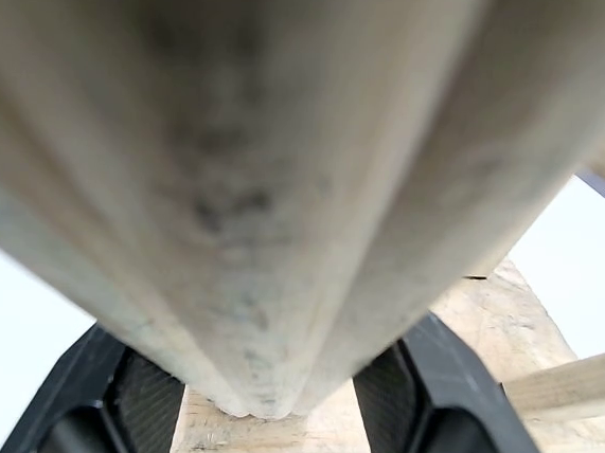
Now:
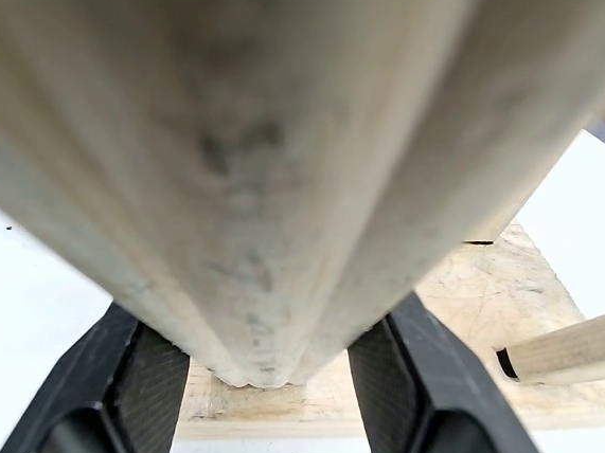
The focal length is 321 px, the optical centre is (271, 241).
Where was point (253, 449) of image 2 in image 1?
out of view
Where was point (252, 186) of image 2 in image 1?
moved
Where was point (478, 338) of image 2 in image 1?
out of view
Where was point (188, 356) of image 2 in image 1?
on the gripper
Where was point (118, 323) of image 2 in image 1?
on the gripper
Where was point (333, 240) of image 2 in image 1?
moved
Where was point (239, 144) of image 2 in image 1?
moved
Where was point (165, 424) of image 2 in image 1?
on the gripper
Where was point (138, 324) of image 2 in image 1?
on the gripper
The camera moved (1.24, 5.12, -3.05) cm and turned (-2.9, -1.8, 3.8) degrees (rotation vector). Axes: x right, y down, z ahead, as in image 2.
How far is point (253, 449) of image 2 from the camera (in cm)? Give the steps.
Match in image 1: out of view, so can't triangulate
Depth ≈ 11.4 cm
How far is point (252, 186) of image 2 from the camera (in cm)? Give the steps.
Match in image 1: it moved, so can't triangulate
Depth ≈ 4.0 cm
